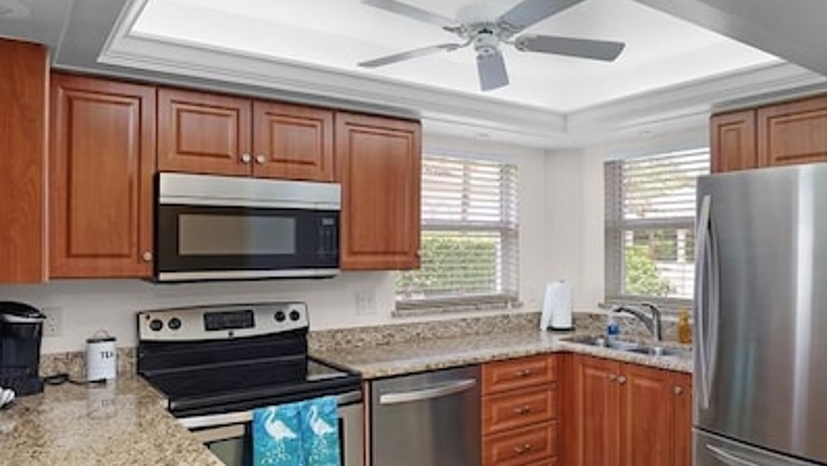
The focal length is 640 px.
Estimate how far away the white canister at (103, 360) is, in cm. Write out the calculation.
Edge pixels: (101, 331), (100, 382)
True size ≈ 20.7 cm
Apparent size = √((101 - 100)² + (382 - 331)²) = 51 px
Distance from the camera = focal length · true size / apparent size = 640 · 20.7 / 51 = 259.8 cm
